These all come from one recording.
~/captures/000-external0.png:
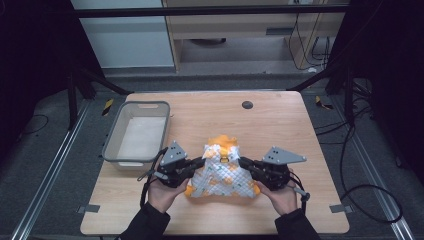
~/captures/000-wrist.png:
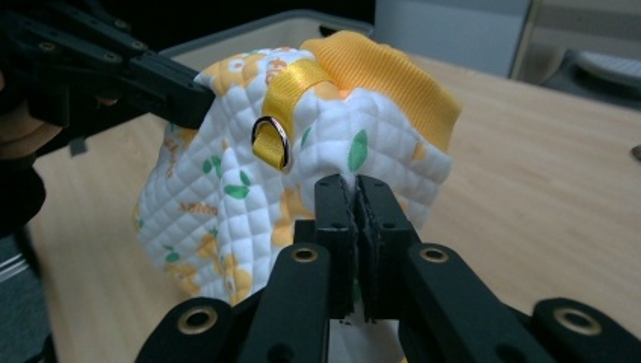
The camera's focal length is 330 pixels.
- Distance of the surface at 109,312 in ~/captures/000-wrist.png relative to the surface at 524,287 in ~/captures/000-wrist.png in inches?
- 12.6 inches.
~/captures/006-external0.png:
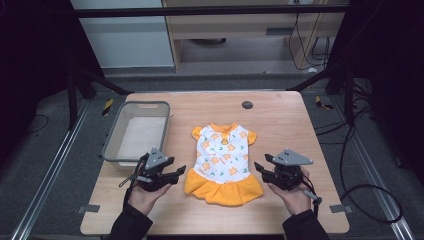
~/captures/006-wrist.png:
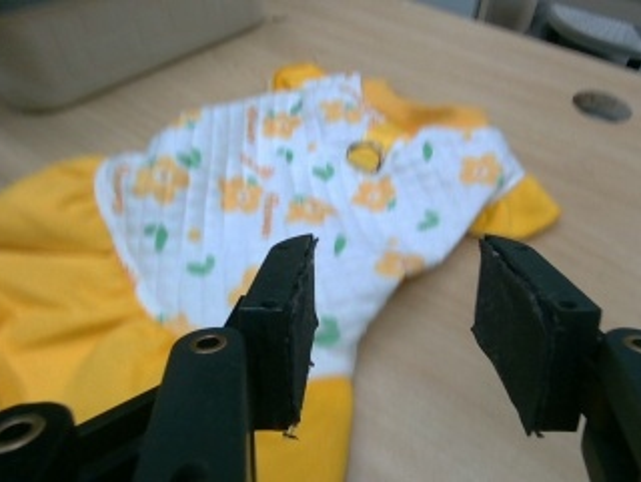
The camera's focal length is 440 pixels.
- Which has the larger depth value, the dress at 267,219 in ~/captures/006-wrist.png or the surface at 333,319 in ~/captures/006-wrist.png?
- The dress at 267,219 in ~/captures/006-wrist.png.
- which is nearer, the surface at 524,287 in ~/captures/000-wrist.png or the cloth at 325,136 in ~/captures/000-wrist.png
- The cloth at 325,136 in ~/captures/000-wrist.png.
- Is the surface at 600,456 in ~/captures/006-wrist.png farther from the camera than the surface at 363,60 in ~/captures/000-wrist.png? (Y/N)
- N.
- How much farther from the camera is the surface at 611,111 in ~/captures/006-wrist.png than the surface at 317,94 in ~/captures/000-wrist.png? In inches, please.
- 9.1 inches.
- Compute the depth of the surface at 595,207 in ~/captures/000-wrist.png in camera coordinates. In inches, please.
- 11.4 inches.
